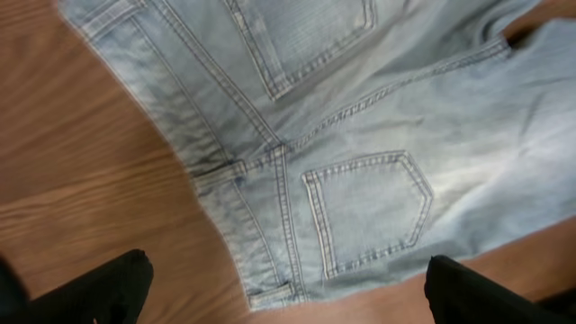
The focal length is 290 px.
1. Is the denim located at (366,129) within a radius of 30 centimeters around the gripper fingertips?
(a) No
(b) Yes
b
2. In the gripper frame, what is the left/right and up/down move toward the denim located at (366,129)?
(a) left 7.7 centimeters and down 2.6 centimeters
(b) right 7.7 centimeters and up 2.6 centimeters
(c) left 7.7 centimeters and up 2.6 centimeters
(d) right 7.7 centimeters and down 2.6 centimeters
d
